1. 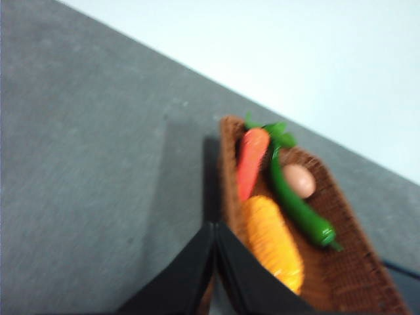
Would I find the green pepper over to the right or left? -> Right
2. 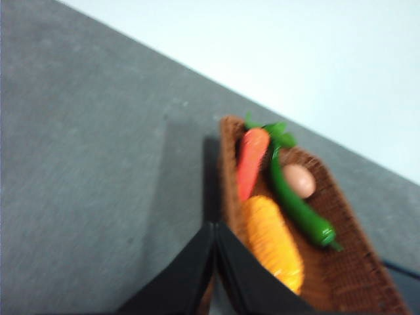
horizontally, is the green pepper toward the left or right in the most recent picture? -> Right
